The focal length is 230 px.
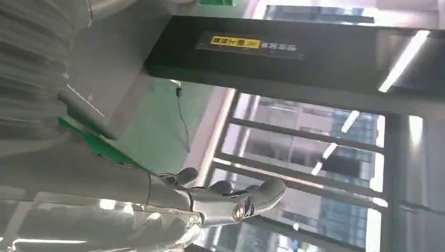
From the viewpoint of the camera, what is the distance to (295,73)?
360mm

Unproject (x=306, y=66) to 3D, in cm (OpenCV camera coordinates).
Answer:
(13.3, -9.7, 36.1)

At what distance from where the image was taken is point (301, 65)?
0.365m

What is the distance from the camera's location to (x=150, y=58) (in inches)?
17.43

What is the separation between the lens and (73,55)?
301mm

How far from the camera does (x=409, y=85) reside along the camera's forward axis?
317 mm

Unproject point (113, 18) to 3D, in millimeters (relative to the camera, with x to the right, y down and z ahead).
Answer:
(-167, -167, 345)

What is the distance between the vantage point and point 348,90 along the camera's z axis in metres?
0.331

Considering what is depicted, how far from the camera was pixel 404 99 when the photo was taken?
0.313 m

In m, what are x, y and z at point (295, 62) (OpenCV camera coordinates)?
(0.119, -0.107, 0.369)

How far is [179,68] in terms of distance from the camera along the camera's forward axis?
415mm

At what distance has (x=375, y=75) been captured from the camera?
0.333 meters
